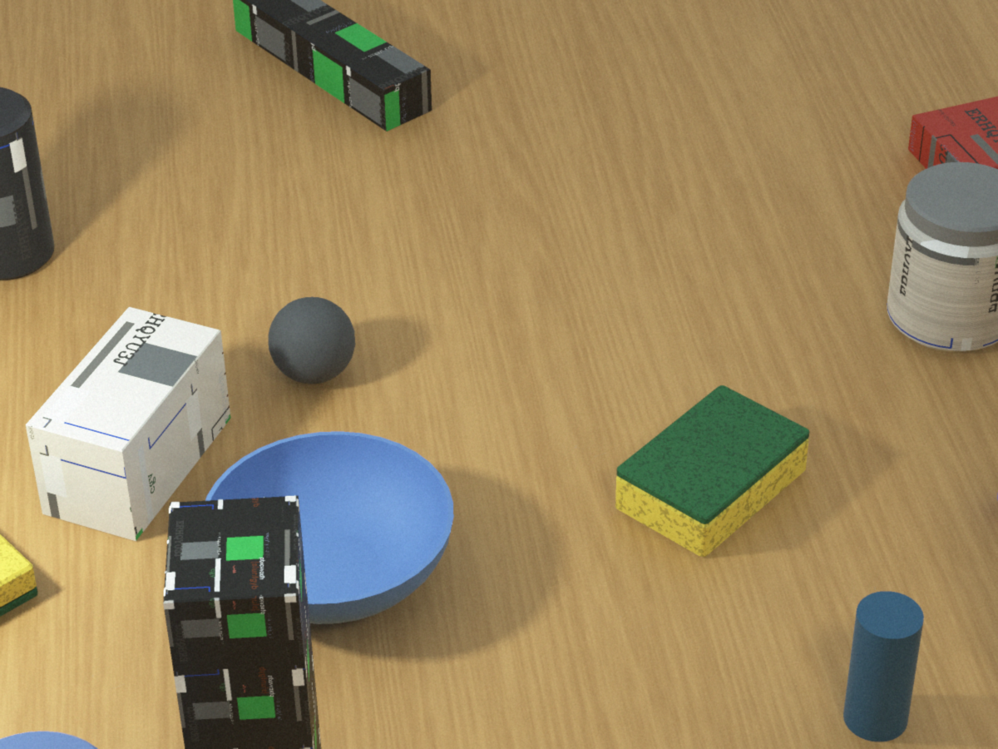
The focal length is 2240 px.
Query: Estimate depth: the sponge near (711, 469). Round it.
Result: Looks like 1.4 meters.
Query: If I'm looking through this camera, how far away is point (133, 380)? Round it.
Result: It's about 1.4 meters away.
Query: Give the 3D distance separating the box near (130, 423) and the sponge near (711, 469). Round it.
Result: It comes to 0.3 meters.
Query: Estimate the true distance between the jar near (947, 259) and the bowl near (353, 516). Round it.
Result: roughly 0.4 meters
